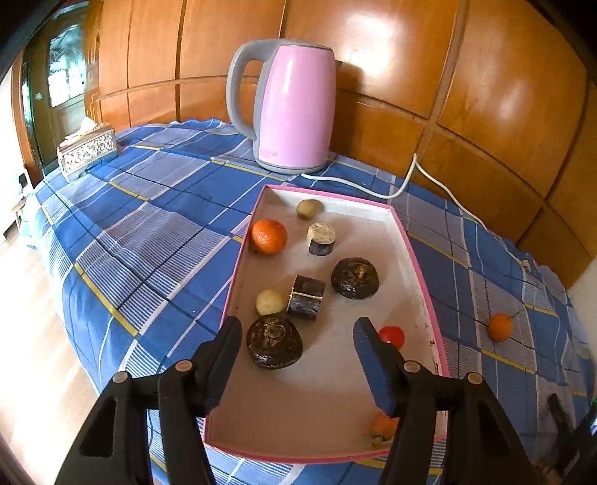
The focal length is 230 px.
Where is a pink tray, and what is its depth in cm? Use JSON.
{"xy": [309, 411], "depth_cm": 14.7}
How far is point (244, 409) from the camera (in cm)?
14.1
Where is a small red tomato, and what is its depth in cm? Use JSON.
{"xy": [390, 334], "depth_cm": 17.7}
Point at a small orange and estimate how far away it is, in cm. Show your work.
Position in the image: (268, 233)
Opposite edges: (251, 236), (287, 236)
Apparent size = 287 - 251 = 36 px
Real size ≈ 3.6 cm
Distance = focal length × real size / apparent size = 230 × 3.6 / 36 = 23.0 cm
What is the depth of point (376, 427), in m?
0.128
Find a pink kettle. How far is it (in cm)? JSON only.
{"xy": [295, 96], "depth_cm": 29.3}
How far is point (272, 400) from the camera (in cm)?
15.0
